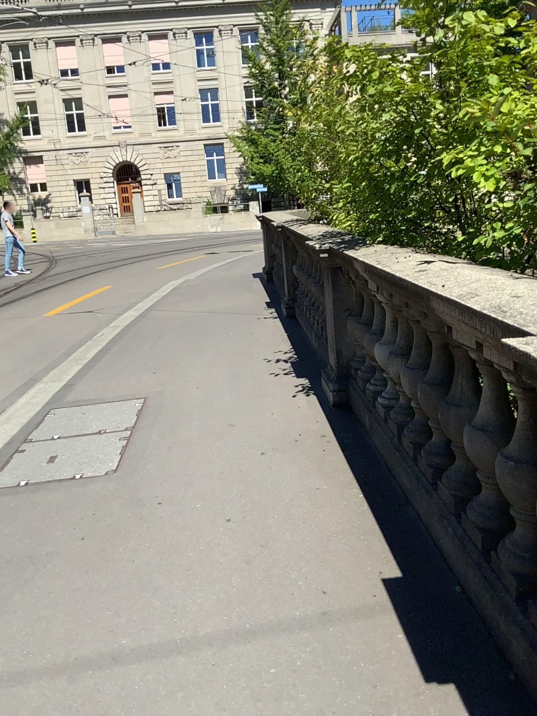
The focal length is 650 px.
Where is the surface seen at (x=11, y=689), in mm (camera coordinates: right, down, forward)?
(-787, 1015, 1993)

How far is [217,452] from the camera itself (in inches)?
144

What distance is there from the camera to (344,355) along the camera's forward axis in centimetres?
413

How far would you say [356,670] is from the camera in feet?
6.29

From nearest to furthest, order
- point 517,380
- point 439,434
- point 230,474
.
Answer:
1. point 517,380
2. point 439,434
3. point 230,474

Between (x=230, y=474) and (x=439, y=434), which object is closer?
(x=439, y=434)

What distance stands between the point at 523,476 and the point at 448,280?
0.67 meters

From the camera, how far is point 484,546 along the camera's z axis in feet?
6.95

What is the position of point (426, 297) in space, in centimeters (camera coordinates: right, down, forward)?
(55, -21, 225)

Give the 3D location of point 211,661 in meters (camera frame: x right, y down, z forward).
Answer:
(-0.18, 0.94, 2.01)

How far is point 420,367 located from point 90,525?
1.65m

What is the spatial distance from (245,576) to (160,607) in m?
0.33

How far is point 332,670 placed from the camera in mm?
1924

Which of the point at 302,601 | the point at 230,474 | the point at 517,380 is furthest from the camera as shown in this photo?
the point at 230,474

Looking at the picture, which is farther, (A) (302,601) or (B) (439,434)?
(B) (439,434)

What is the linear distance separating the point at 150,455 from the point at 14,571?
117cm

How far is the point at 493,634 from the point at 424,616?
0.23 m

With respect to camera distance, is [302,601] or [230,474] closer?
[302,601]

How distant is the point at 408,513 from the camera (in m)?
2.77

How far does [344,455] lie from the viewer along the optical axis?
3.47 meters

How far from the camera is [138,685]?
1947 millimetres

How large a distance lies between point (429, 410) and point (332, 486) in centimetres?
80

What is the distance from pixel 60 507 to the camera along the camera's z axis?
3164 mm
